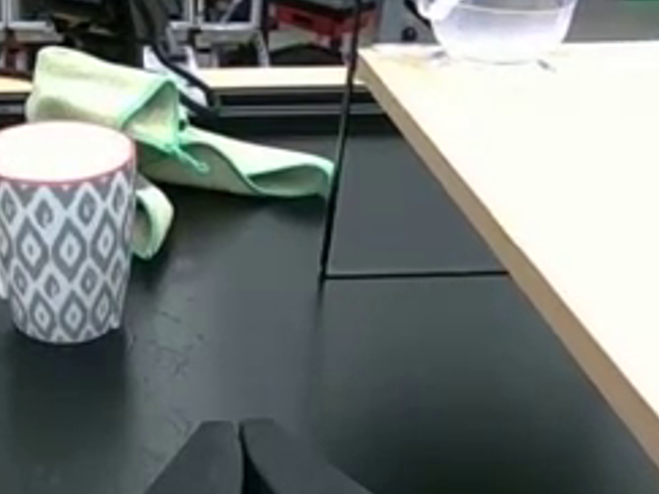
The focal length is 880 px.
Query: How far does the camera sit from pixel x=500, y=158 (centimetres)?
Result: 38.2 cm
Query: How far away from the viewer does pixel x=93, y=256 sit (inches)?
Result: 17.8 in
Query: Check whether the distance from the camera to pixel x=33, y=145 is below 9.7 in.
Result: no
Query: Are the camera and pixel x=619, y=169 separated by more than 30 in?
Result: no
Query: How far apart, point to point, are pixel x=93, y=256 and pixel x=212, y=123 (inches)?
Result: 13.6 in
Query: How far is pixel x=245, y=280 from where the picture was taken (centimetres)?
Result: 55.9 cm
